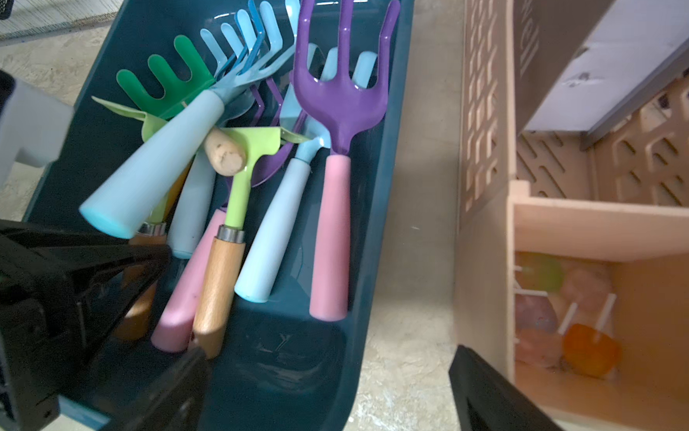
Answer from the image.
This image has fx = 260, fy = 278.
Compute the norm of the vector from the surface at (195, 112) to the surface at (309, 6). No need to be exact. About 10 cm.
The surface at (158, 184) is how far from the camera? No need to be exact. About 15 cm.
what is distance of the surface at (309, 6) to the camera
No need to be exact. About 17 cm.
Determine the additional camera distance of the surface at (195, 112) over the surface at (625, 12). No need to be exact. About 7 cm.
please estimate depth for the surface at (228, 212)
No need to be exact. About 19 cm.
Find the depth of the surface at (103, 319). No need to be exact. About 15 cm.
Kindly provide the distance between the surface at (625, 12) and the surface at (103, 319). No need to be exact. About 29 cm.
